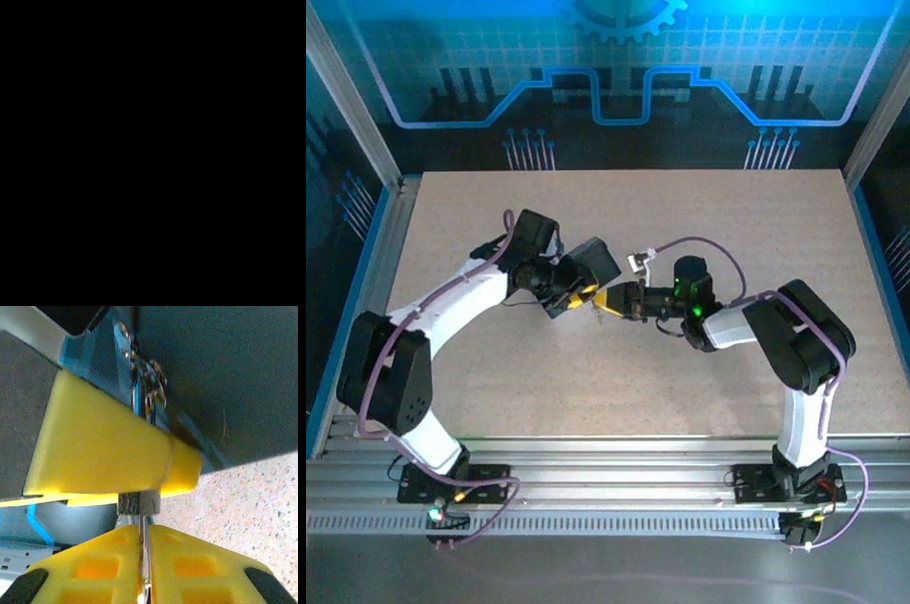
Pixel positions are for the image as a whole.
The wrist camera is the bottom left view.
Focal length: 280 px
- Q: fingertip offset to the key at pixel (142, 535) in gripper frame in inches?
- Left by 0.0 in, then up by 0.4 in, then back by 0.3 in
